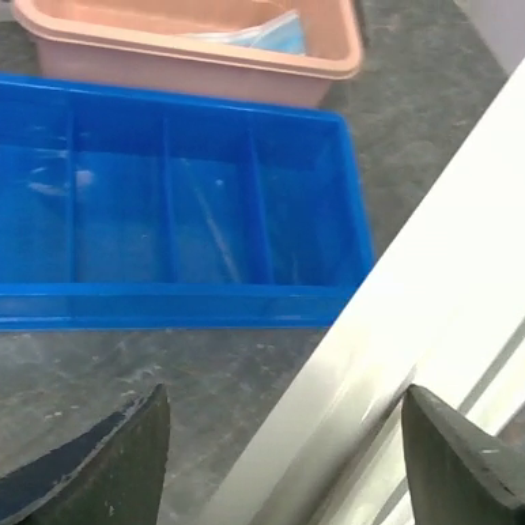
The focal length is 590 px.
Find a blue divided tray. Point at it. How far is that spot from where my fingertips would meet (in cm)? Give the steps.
Where the fingertips would meet: pixel (285, 402), depth ≈ 14.9 cm
Blue divided tray: pixel (146, 210), depth ≈ 56.5 cm
Ahead = object depth − fingertip depth = 56.5 − 14.9 = 41.6 cm
Right of the fingertips ≈ -14.0 cm
Down from the fingertips ≈ -13.2 cm
Straight-line distance = √(ahead² + right² + down²) = √(41.6² + (-14.0)² + (-13.2)²) = 45.8 cm
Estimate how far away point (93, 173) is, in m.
0.560
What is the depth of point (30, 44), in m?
0.598
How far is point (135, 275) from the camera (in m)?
0.537
